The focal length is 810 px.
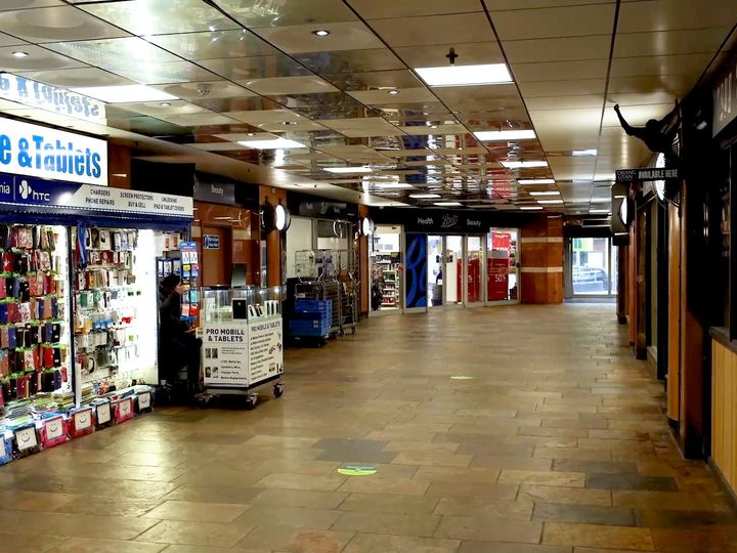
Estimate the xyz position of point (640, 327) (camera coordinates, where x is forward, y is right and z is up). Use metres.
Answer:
(12.08, 4.08, -0.76)

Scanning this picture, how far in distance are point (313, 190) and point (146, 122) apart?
25.4ft

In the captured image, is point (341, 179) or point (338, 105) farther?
point (341, 179)

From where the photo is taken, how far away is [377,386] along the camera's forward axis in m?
9.49

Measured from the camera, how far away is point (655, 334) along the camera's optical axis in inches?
432

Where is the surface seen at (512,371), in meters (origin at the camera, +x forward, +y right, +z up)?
(10.48, 1.87, -1.23)

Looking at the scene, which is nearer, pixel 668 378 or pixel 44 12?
pixel 44 12

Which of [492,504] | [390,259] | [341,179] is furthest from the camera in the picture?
[390,259]

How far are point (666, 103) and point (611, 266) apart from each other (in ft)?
70.9

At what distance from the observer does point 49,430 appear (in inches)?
265

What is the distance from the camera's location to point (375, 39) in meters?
4.81

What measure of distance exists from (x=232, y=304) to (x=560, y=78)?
13.5ft

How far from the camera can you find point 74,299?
7.27 meters

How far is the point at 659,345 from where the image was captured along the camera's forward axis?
933 cm

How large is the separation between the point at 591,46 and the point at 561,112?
228 cm

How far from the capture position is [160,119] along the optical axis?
7.50 metres

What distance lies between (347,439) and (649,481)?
2518 mm

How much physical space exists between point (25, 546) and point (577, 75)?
459cm

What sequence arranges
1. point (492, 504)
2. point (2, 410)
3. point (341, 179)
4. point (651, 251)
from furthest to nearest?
1. point (341, 179)
2. point (651, 251)
3. point (2, 410)
4. point (492, 504)

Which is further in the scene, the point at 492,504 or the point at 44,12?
the point at 492,504

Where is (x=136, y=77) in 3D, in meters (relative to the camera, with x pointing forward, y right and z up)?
(5.84, -1.65, 1.42)

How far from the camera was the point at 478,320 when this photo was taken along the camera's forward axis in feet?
60.3

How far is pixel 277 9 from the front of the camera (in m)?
4.24
